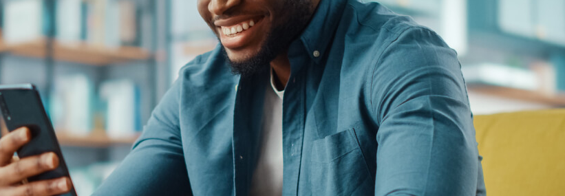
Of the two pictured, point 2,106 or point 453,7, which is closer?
point 2,106

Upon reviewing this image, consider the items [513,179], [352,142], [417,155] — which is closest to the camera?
[417,155]

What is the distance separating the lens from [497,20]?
5327mm

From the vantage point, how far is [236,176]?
1228mm

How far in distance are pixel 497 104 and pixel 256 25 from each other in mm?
4498

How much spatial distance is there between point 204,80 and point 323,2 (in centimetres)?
25

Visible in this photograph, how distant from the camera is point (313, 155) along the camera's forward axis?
1.17 meters

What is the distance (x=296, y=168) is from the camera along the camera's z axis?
3.90 ft

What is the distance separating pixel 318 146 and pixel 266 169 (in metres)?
0.13

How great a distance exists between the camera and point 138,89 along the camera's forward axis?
3.90m

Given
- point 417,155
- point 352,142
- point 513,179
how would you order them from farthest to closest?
point 513,179 → point 352,142 → point 417,155

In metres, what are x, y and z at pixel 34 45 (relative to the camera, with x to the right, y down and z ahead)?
(-1.05, -0.23, 3.39)

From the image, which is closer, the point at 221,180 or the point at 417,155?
the point at 417,155

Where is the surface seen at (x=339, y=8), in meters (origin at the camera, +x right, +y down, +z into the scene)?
(0.09, -0.14, 1.27)

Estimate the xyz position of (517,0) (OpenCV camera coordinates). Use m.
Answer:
(1.55, -0.65, 5.58)

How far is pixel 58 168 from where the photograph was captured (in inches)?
38.5

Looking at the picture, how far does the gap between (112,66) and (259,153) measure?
9.58ft

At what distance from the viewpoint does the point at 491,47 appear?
600 cm

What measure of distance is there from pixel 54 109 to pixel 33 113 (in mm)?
2736

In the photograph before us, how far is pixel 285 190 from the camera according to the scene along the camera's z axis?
1.19m

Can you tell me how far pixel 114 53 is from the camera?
150 inches

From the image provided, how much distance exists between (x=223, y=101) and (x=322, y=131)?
0.22 meters

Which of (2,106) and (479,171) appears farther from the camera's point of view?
(479,171)
